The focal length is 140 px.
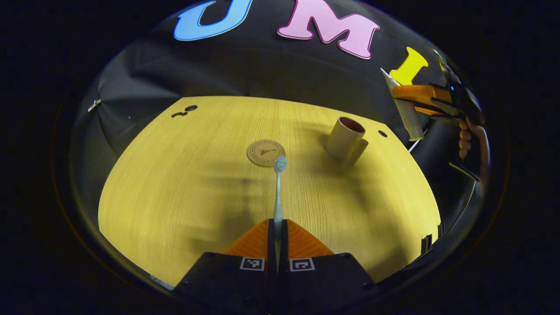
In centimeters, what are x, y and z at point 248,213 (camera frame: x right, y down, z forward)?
(-5.1, 10.0, 21.4)

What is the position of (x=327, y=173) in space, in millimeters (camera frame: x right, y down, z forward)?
(108, 33, 302)

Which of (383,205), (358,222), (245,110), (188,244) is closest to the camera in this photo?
(188,244)

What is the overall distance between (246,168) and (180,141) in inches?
8.36

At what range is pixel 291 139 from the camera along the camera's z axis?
374mm

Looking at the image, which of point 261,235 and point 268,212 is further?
point 268,212

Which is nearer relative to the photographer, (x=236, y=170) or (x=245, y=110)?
(x=236, y=170)

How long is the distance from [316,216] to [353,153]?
174mm

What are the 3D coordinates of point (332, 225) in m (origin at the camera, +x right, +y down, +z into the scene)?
(0.095, 0.132, 0.213)

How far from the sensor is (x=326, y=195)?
0.259m

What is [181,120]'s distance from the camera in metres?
0.368

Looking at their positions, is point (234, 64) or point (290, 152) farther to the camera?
point (234, 64)

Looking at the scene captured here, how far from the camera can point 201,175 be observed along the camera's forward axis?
24.8 centimetres

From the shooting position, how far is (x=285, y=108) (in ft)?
1.670

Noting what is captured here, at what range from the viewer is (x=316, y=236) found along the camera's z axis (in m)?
0.197

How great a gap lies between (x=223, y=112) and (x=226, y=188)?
326mm

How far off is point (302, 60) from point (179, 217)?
2.022 ft

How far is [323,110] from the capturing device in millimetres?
555

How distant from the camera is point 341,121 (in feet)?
1.047

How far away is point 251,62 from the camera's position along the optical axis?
0.384 m

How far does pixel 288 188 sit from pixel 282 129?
216mm

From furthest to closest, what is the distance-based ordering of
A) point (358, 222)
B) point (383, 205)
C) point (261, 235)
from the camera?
point (383, 205) → point (358, 222) → point (261, 235)

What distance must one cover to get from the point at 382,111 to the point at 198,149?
809 millimetres
